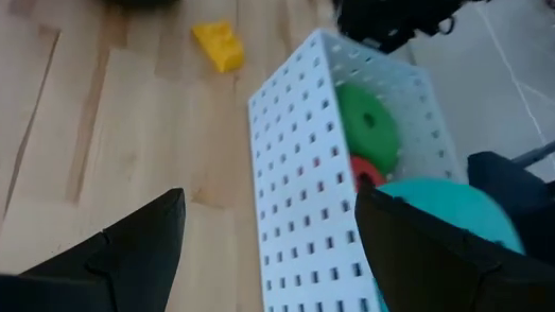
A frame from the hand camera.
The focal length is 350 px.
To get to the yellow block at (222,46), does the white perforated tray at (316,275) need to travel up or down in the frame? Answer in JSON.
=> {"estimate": "up"}
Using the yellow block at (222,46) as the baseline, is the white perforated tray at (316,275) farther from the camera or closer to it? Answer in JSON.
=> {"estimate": "closer"}
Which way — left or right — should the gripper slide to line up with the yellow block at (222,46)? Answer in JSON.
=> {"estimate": "left"}
